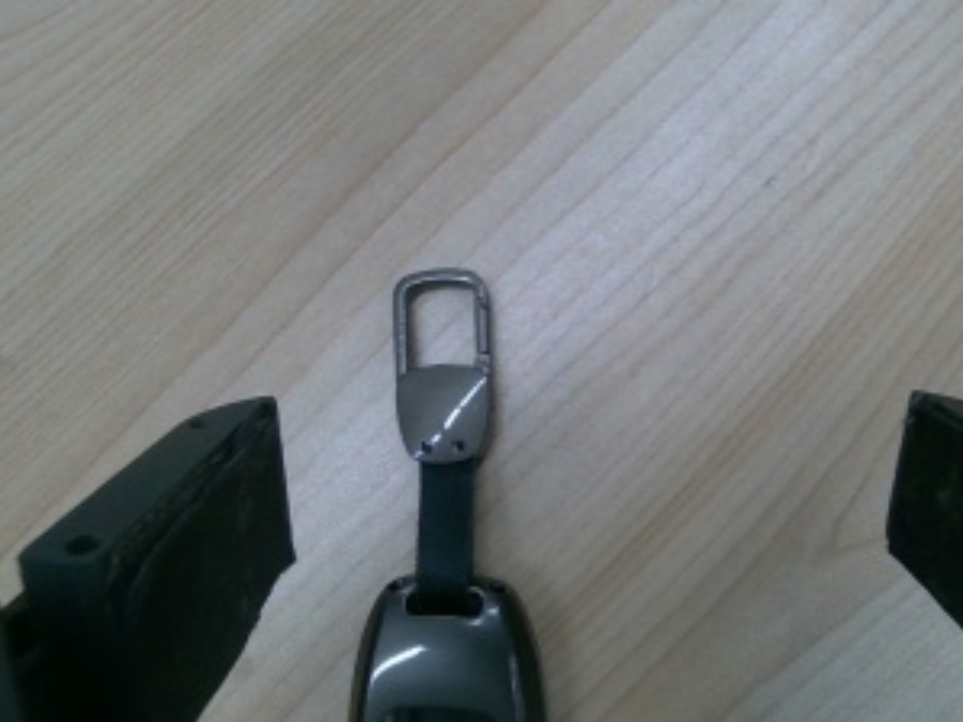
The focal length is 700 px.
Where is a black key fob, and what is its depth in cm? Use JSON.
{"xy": [446, 713], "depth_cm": 14.0}
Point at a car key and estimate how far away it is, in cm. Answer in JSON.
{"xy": [446, 668], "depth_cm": 14.0}
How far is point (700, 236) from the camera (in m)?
0.155
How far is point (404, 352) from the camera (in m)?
0.158
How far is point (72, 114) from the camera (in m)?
0.172
